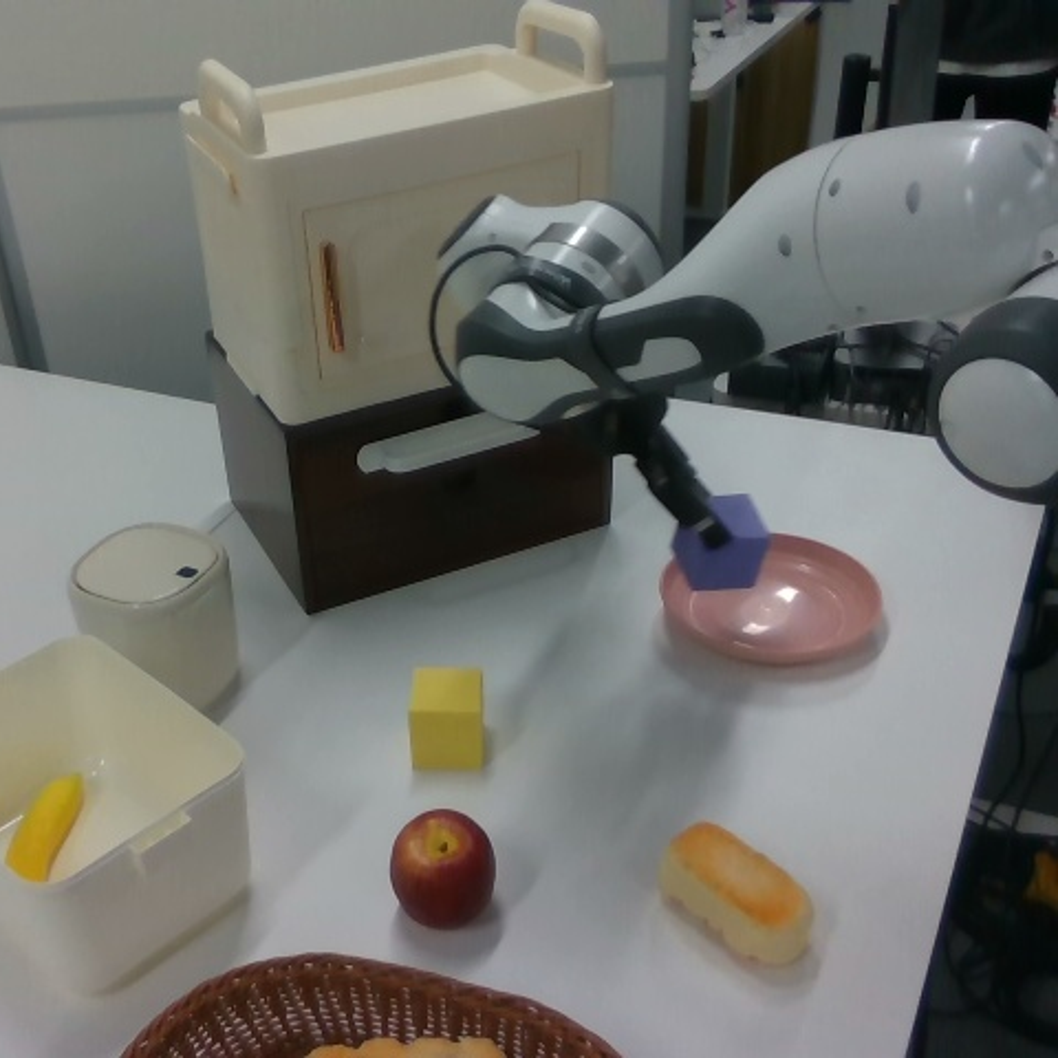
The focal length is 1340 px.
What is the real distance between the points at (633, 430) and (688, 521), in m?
0.091
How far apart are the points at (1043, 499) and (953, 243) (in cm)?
14.1
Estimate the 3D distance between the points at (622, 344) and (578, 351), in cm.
3.7
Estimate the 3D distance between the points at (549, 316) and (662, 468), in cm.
22.7
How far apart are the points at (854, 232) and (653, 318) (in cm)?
13.8
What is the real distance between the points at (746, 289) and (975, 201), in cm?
14.4
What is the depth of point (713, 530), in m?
1.143
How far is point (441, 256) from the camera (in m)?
1.057
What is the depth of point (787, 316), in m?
0.804
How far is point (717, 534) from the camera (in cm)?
114.5
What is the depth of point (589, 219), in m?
0.981
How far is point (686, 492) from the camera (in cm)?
110.0
